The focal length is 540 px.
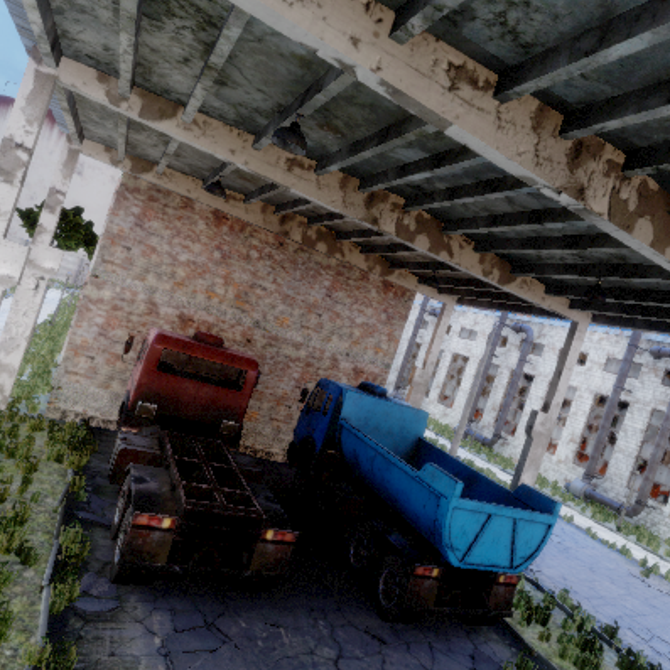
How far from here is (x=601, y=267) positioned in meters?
10.6

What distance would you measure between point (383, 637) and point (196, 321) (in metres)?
11.9

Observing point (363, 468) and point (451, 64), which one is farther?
point (363, 468)

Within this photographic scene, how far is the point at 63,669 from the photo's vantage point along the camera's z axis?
22.6 feet

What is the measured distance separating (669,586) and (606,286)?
45.5ft

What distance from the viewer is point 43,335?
3031cm

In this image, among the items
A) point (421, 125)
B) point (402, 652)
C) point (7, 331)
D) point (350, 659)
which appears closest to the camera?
point (421, 125)

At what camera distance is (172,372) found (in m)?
15.9

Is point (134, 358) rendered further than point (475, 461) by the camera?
No

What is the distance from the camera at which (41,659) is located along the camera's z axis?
700 cm

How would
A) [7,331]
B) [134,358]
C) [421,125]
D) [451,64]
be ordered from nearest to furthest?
[451,64]
[421,125]
[7,331]
[134,358]

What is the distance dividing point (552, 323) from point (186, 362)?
1193 inches

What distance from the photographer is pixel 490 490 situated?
40.5 ft

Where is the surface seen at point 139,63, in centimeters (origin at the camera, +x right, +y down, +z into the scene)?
(-288, -412, 902)

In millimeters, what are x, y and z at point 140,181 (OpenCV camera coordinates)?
(-5634, -4546, 17527)

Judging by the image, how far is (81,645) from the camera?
775 centimetres

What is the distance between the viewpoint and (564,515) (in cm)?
2443

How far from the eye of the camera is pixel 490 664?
9.75m

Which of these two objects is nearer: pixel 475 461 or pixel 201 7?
pixel 201 7

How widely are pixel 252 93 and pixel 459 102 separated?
13.9 ft

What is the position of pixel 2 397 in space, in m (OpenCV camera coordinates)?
(-8.96, 1.79, 16.31)

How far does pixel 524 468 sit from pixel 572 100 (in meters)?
10.9

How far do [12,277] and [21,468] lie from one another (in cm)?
514
